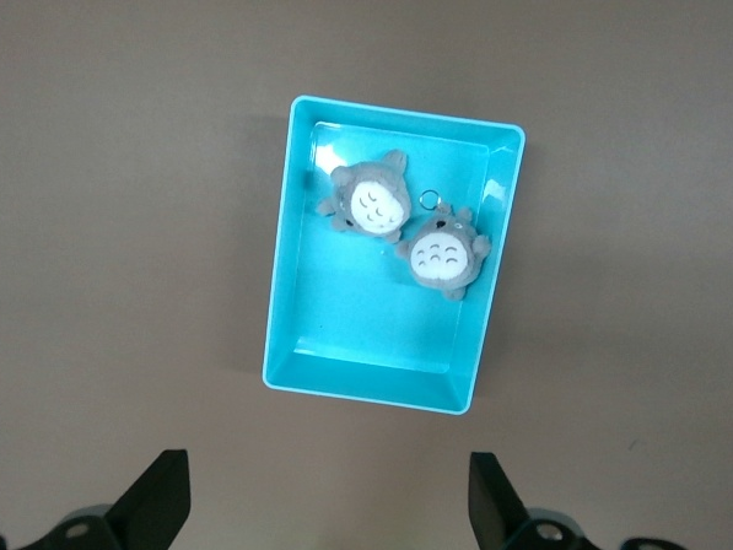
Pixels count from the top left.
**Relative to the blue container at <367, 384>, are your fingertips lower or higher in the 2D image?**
lower

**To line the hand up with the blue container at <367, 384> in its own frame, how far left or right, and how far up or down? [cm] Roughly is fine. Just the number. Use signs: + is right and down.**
+2, +8

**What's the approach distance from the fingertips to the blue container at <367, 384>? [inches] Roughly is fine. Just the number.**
17

